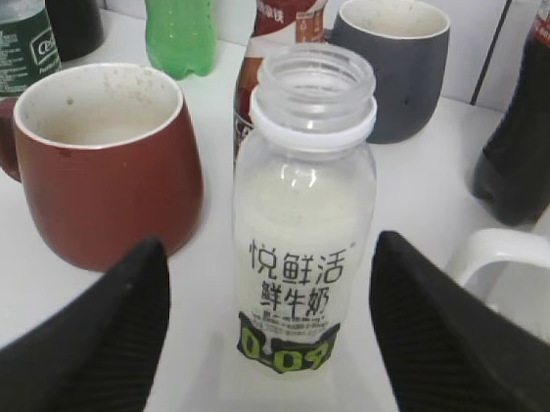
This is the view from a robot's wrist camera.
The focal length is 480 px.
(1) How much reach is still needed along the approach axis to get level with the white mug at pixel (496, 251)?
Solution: ~0.054 m
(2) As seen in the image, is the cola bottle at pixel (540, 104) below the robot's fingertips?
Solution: no
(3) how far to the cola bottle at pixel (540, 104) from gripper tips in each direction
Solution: right: 0.142 m, then up: 0.002 m, then forward: 0.142 m
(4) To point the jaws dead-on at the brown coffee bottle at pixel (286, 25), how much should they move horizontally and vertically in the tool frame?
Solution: right: 0.009 m, then up: 0.043 m
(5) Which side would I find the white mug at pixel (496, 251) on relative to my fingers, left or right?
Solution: right
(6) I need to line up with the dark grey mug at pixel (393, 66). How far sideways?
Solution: right: 0.082 m
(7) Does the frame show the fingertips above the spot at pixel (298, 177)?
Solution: no
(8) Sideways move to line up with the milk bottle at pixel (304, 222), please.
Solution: right: 0.011 m
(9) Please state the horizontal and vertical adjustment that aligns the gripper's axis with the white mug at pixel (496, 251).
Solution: right: 0.087 m, then down: 0.031 m
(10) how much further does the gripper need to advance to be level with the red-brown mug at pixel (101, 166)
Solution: ~0.092 m
